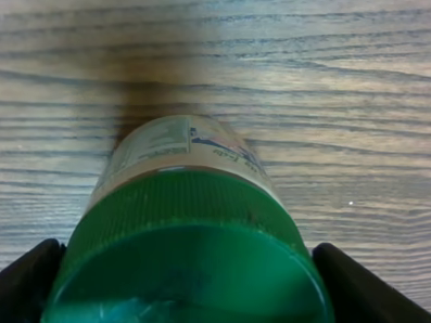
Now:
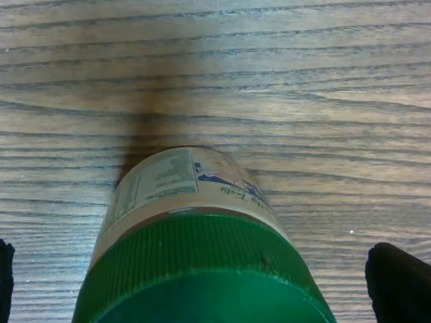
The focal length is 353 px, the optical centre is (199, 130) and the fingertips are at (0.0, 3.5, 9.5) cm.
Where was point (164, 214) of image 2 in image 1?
[153, 171]
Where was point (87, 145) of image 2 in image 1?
[84, 115]
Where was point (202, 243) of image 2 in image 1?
[187, 197]
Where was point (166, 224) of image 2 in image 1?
[154, 180]
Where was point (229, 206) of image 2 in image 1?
[220, 166]
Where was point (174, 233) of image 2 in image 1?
[160, 188]
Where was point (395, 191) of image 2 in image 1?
[395, 162]
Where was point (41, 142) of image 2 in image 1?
[38, 112]
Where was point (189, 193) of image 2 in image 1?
[180, 153]
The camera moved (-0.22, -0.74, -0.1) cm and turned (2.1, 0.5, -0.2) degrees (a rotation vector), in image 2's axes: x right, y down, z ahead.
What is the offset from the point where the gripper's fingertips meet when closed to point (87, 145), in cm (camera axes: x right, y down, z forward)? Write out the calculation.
Same point in image 1: (84, 115)
Lens distortion: small
Without the rotation = (84, 115) rotated by (-2.1, -0.5, 0.2) degrees = (81, 128)
Disparity in y = 128 - 145 = -17 px
Pixels from centre = 128 - 130 = -2 px
Depth = (focal length * move down - pixels from centre * move ahead) / disparity = (353 * (-0.74) - (-2) * (-0.1)) / (-17) = (-261.22 - 0.2) / (-17) = -261.42 / (-17) = 15.4 cm
Right of the camera = (x - centre x) * depth / focal length = (87 - 199) * 15.4 / 353 = -4.9 cm
Down from the camera = (y - centre y) * depth / focal length = (145 - 130) * 15.4 / 353 = 0.7 cm
From the fingertips = (right, down, depth) - fingertips = (-4.9, 0.7, 15.4) - (0.0, 3.5, 9.5) = (-4.9, -2.8, 5.9) cm
If I closed now, would that point be between the fingertips? no
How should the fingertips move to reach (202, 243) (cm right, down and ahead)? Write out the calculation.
Same point in image 1: (187, 197)
Lens distortion: small
Without the rotation = (187, 197) rotated by (-2.1, -0.5, 0.2) degrees = (184, 210)
Disparity in y = 210 - 243 = -33 px
Pixels from centre = 210 - 130 = 80 px
Depth = (focal length * move down - pixels from centre * move ahead) / disparity = (353 * (-0.74) - 80 * (-0.1)) / (-33) = (-261.22 - (-8)) / (-33) = -253.22 / (-33) = 7.7 cm
Right of the camera = (x - centre x) * depth / focal length = (202 - 199) * 7.7 / 353 = 0.1 cm
Down from the camera = (y - centre y) * depth / focal length = (243 - 130) * 7.7 / 353 = 2.5 cm
From the fingertips = (right, down, depth) - fingertips = (0.1, 2.5, 7.7) - (0.0, 3.5, 9.5) = (0.1, -1.0, -1.8) cm
If I closed now, would that point be between the fingertips? maybe
